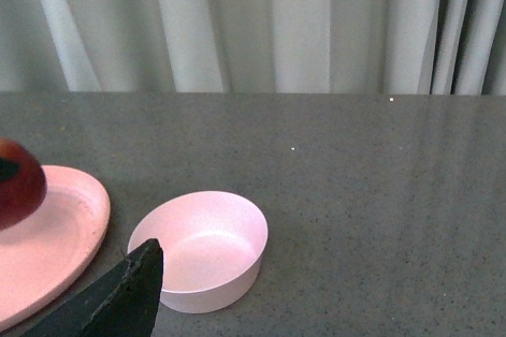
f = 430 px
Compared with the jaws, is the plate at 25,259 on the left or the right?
left

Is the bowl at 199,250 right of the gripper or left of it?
left

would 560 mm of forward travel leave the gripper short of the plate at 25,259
no

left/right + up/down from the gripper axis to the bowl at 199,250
111 mm to the left; 220 mm down

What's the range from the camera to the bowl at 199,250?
417 mm

